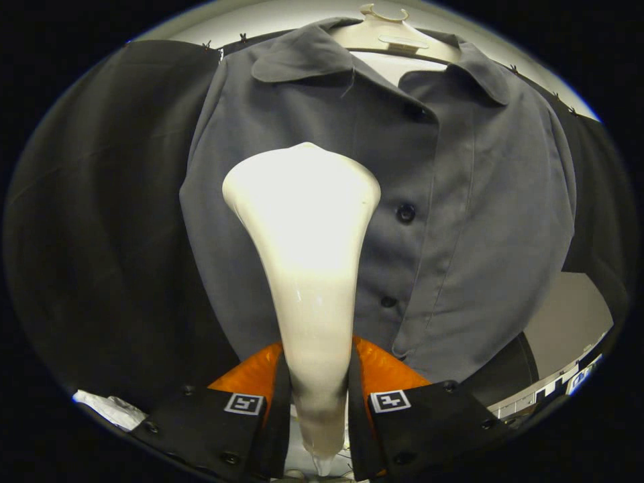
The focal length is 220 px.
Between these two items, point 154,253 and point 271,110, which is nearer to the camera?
point 271,110

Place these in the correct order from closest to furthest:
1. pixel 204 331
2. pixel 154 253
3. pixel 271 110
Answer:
1. pixel 271 110
2. pixel 154 253
3. pixel 204 331

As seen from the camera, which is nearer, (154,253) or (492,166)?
(492,166)

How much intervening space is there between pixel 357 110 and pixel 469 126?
0.337ft

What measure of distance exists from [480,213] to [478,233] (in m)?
0.023

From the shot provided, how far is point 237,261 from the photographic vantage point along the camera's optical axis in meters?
0.226

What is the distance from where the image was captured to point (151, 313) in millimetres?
575

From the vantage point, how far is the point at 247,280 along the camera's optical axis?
23.2 cm

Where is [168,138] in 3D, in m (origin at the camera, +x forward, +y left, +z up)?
(0.605, 0.590, 0.468)

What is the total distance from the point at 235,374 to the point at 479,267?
0.779 feet

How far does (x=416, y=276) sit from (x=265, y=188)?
0.171m

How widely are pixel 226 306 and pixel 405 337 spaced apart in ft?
0.739

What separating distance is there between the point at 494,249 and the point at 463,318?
0.106m

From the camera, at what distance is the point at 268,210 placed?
106 mm

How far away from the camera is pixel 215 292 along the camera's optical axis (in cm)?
23.9

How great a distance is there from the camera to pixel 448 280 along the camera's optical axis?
0.651ft

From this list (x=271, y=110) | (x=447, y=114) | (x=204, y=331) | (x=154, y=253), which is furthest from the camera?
(x=204, y=331)

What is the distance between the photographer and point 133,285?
0.510 metres

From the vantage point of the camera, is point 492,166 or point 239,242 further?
point 239,242

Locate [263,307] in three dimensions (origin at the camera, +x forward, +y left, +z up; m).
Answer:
(0.244, 0.069, -0.090)

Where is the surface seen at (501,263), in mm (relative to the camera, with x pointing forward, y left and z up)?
(179, -195, -24)

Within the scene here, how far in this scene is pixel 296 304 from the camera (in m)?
0.103

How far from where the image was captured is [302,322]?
102mm
